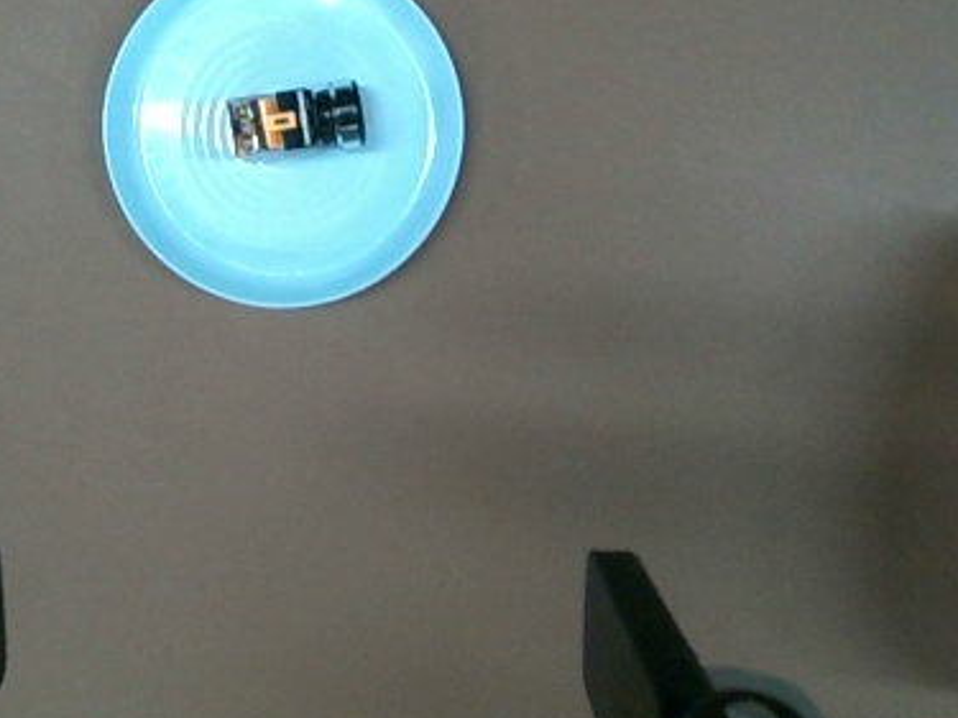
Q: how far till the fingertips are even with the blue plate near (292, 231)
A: 36.1 centimetres
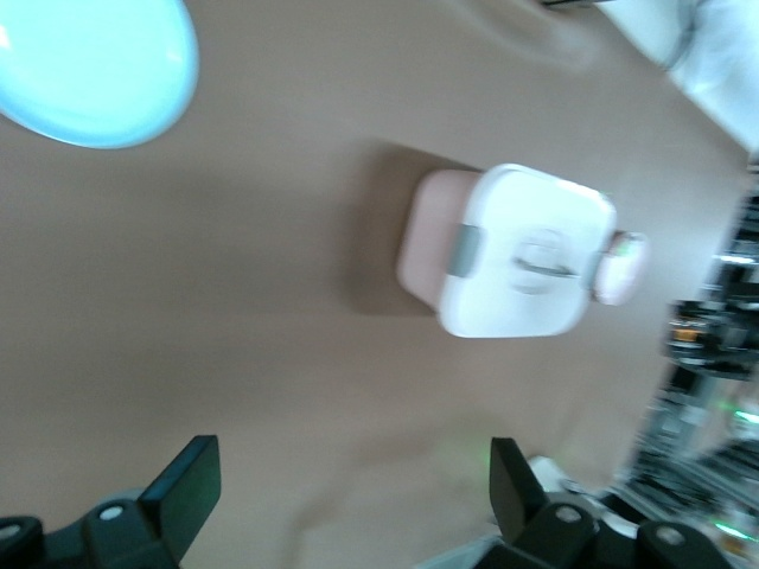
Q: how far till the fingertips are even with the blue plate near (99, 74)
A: 28.0 centimetres
